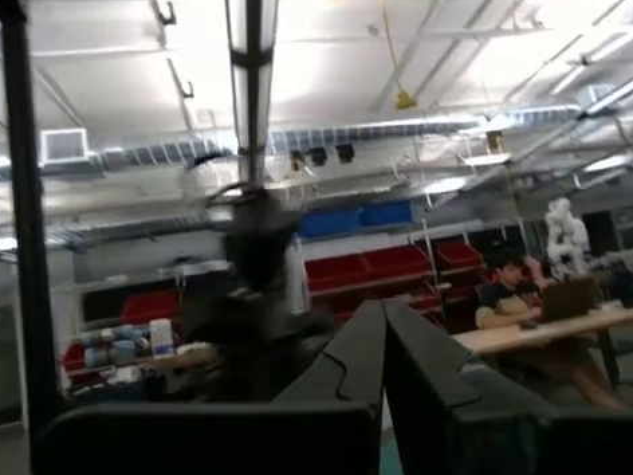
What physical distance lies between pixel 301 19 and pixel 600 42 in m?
2.744

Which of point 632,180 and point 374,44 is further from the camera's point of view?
point 632,180

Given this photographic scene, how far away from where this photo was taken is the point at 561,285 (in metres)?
2.648

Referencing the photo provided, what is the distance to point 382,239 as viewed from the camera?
390.9 cm

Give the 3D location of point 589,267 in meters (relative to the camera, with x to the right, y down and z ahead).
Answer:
(2.139, 0.236, 3.277)

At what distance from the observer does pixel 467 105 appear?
13.749ft

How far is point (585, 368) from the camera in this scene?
2487 mm

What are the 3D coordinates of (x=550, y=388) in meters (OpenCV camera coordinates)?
(1.583, 1.020, 2.832)

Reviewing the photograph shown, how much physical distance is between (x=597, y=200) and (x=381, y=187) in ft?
8.598

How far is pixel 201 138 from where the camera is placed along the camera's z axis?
378.8cm

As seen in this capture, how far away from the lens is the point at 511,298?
10.149ft

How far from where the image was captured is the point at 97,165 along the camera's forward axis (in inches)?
146.77

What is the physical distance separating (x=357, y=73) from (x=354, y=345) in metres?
3.711

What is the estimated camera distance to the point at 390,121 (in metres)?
4.005

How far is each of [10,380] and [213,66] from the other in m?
3.998

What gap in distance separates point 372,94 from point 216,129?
1407 millimetres

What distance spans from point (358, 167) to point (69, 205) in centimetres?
306.5

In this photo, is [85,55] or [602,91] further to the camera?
[602,91]

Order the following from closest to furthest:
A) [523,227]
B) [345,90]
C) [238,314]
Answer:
[238,314] < [345,90] < [523,227]

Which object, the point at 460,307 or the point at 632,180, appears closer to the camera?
the point at 460,307

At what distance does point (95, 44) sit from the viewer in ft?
9.357

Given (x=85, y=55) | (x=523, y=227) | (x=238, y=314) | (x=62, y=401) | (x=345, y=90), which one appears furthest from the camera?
(x=523, y=227)

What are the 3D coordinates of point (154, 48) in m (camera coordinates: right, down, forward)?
(-1.055, -1.234, 2.882)
